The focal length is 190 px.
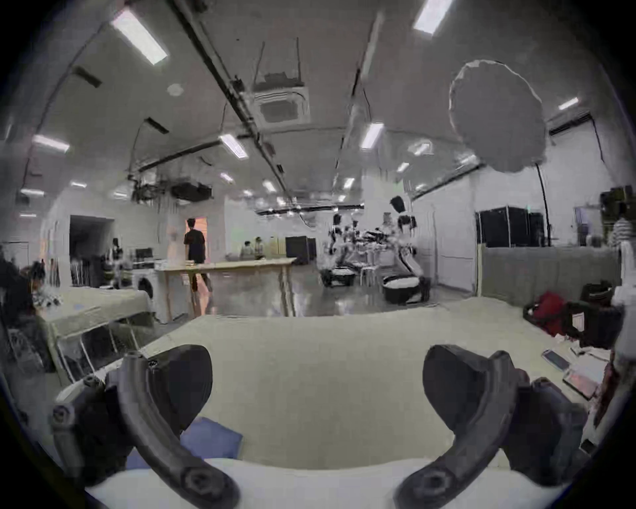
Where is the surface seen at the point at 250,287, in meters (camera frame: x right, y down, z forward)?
(-1.704, 0.818, 4.511)

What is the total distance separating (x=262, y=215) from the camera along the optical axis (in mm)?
8183

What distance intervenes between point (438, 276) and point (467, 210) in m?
1.367

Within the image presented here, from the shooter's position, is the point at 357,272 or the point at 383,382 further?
the point at 357,272

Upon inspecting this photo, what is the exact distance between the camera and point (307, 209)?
327.84 inches

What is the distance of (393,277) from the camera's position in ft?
8.524

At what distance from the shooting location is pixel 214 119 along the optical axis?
3644 mm

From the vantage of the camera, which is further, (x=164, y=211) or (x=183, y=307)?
(x=164, y=211)

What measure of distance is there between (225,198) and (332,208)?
457.1cm

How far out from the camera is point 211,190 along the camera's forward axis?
6.353 meters

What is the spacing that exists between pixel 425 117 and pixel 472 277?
540.7cm

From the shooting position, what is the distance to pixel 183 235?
660.2cm

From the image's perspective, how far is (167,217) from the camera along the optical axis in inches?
223.33

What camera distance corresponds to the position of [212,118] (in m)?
3.567

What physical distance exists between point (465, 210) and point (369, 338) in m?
2.679

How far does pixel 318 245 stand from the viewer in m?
8.178

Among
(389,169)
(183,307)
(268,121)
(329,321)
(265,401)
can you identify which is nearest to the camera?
(265,401)

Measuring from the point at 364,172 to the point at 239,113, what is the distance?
4.278 metres

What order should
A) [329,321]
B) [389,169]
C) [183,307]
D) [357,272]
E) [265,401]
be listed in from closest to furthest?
[265,401] < [329,321] < [183,307] < [357,272] < [389,169]

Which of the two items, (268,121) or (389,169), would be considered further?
(389,169)

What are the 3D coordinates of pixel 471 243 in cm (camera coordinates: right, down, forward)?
(224.9, -16.6, 216.3)

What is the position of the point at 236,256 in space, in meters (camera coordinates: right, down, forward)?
(-3.138, 0.075, 6.796)

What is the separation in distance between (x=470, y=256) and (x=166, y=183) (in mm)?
8910
